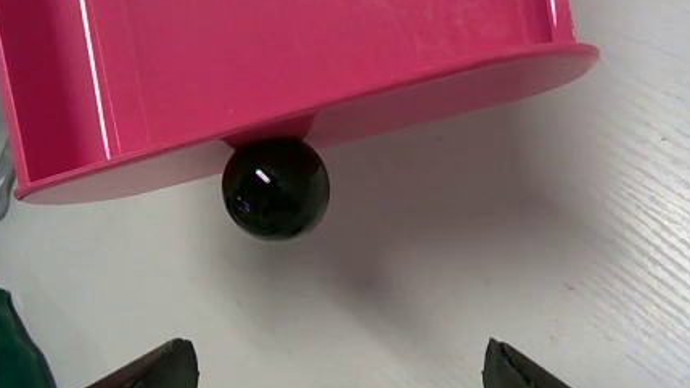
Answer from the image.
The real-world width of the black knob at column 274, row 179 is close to 2.9 centimeters.
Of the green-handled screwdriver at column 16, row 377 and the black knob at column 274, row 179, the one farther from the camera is the green-handled screwdriver.
